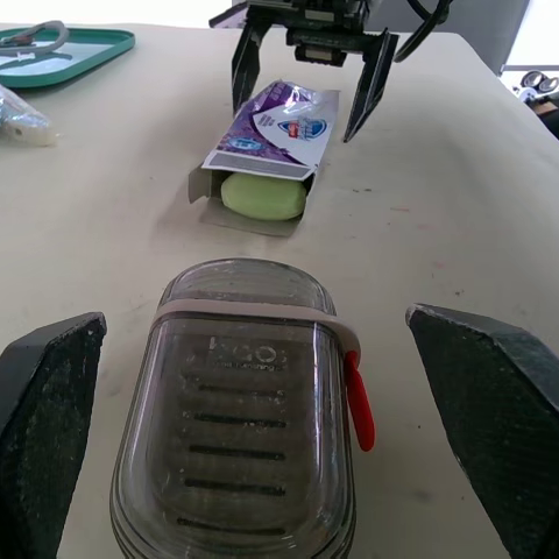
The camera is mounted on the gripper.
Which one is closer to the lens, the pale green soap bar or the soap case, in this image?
soap case

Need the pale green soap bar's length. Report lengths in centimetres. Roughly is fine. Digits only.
5

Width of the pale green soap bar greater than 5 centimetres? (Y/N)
N

